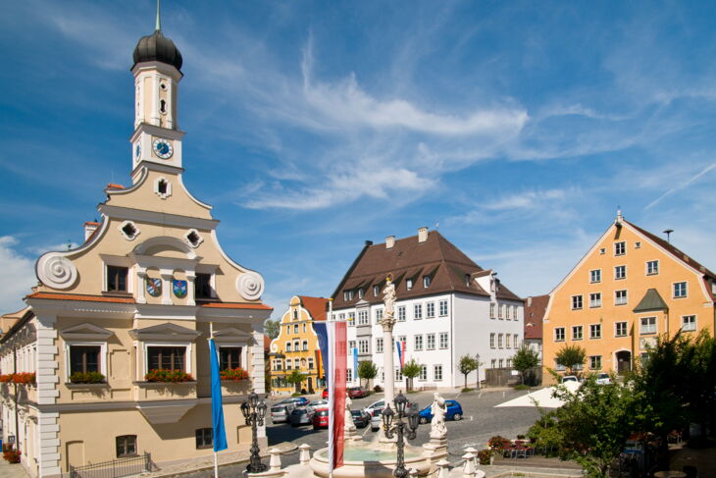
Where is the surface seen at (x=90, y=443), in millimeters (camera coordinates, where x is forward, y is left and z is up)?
(26359, 11008, -8402)

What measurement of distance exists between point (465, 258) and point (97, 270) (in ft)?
144

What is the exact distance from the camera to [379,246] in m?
73.0

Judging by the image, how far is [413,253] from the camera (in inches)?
2618

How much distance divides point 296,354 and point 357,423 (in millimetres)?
36347

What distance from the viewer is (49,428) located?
2536 cm

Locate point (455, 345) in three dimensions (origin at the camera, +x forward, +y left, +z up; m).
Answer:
(57.09, -8.71, -9.45)

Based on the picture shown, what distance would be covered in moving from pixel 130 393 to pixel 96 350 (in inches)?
92.0

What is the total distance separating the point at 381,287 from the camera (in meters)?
66.1

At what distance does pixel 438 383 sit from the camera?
57750 mm

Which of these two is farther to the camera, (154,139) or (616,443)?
(154,139)

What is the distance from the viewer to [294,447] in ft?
104

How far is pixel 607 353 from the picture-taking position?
5050 cm

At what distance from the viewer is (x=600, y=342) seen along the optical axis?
51.2m

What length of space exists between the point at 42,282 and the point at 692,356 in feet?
84.9

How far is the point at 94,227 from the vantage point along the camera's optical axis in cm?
3550

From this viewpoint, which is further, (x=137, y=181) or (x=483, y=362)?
(x=483, y=362)

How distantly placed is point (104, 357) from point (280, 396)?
46.5m

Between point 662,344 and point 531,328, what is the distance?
48.8 metres

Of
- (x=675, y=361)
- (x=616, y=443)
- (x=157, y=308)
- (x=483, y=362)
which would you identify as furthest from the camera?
(x=483, y=362)

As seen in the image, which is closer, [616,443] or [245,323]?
[616,443]

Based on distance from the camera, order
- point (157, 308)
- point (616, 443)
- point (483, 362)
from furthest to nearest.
point (483, 362) > point (157, 308) > point (616, 443)

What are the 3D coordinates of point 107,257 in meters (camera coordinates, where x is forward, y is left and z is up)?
(27.98, 10.96, -0.81)
